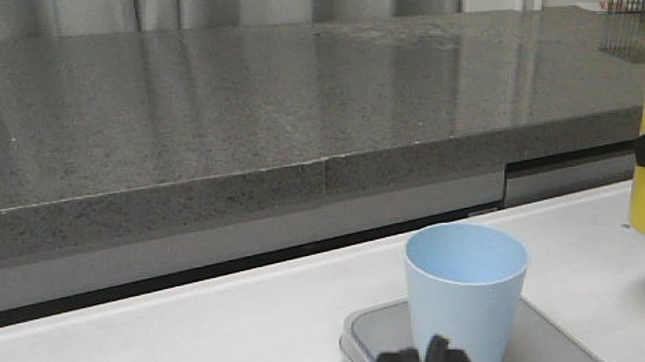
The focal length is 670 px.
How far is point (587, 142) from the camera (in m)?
0.76
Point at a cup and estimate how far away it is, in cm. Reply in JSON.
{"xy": [466, 269], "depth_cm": 44.9}
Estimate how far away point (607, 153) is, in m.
0.82
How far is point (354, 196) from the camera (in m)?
0.65
